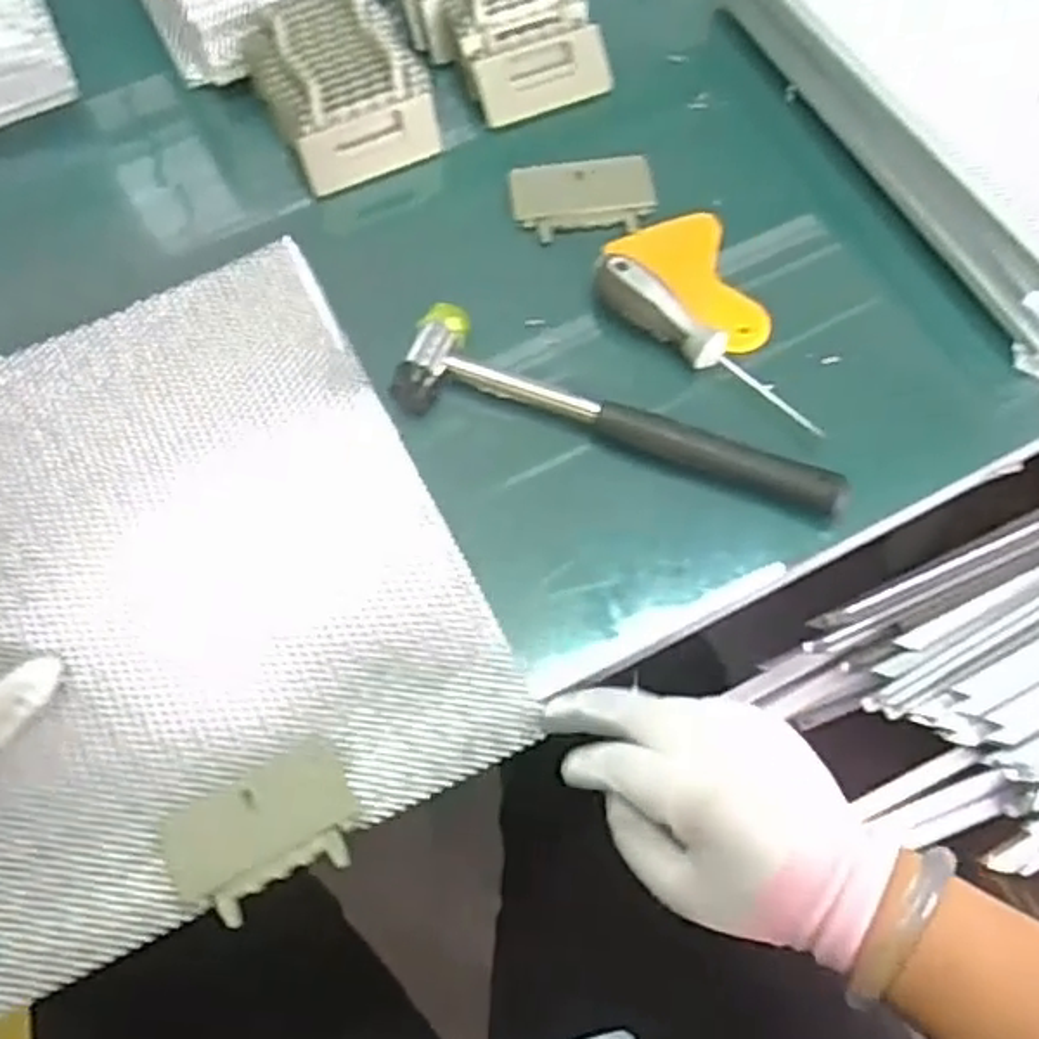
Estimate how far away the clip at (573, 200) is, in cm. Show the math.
Edge pixels: (511, 209), (655, 187)
Physical size parallel to the image plane ~ 8.8 cm
Size in the image = sqrt((655 - 511)**2 + (209 - 187)**2) = 146 px
Focal length ~ 1000 px
Depth = focal length * physical size / size in the image = 1000 * 8.8 / 146 = 60.3 cm
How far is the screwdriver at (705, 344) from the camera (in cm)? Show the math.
Edge pixels: (602, 257), (820, 438)
Physical size parallel to the image plane ~ 15.5 cm
Size in the image = sqrt((820 - 602)**2 + (438 - 257)**2) = 283 px
Depth = focal length * physical size / size in the image = 1000 * 15.5 / 283 = 54.8 cm
